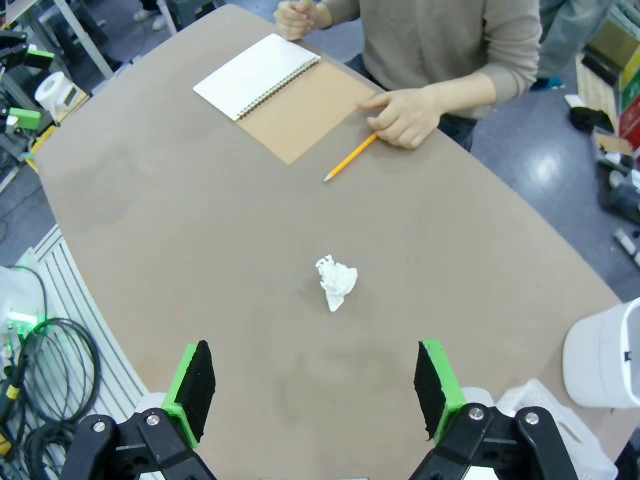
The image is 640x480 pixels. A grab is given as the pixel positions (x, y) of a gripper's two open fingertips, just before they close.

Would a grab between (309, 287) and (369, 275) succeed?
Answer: Yes

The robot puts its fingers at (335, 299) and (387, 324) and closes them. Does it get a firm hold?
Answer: No

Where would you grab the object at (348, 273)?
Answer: [[313, 285], [365, 277]]

